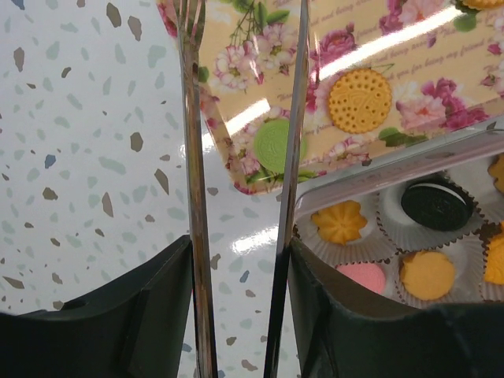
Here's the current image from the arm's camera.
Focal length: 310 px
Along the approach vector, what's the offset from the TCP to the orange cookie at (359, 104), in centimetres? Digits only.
12.2

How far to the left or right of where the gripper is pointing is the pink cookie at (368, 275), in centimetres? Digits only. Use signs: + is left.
-10.4

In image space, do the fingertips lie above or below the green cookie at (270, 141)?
Below.

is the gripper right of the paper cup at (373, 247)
No.

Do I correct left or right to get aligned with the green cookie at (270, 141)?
right

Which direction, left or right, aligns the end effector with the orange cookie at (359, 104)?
right

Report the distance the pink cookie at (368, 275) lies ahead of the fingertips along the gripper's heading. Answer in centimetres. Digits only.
4.1

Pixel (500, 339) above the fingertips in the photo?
No.

